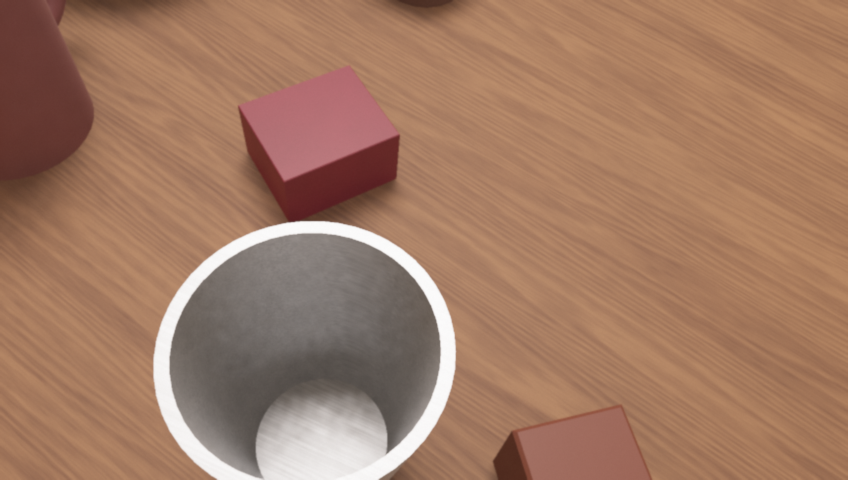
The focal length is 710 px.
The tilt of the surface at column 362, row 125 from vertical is 90 degrees.
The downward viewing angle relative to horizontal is 58 degrees.
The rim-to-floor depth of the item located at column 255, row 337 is 3.4 inches.
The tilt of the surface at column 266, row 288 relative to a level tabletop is 83 degrees.
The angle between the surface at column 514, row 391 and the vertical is 90 degrees.
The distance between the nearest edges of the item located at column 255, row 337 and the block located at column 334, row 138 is 2.7 inches.
